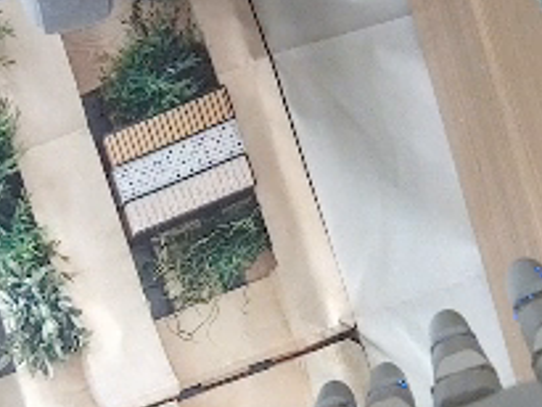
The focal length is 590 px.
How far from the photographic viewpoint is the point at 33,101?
571 millimetres

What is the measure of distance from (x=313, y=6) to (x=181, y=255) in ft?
0.809

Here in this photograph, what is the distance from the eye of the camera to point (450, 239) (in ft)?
1.674

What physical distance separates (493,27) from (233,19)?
0.893 ft

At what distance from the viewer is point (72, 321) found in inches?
21.73

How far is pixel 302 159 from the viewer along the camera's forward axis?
535 millimetres

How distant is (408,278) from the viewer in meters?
0.512

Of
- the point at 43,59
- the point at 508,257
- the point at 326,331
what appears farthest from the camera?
the point at 43,59

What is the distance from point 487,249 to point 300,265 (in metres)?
0.162

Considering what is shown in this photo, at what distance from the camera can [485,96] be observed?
399mm

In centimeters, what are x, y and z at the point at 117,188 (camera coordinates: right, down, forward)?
(-14.0, -0.9, 55.3)

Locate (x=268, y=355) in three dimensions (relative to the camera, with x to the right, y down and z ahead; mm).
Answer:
(-2, 130, 527)

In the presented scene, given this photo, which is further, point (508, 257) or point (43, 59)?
point (43, 59)

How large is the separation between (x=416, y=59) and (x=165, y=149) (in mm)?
241

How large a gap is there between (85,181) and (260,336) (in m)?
0.208

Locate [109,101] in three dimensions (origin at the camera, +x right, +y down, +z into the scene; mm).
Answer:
(-148, -83, 563)

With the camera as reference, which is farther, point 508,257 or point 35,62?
point 35,62

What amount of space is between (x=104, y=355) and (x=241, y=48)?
29.0 cm

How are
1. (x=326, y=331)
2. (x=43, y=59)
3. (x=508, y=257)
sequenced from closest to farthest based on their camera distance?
(x=508, y=257) < (x=326, y=331) < (x=43, y=59)

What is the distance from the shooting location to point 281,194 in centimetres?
53.4

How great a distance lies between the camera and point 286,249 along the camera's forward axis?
530mm

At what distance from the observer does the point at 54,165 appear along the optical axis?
559 millimetres
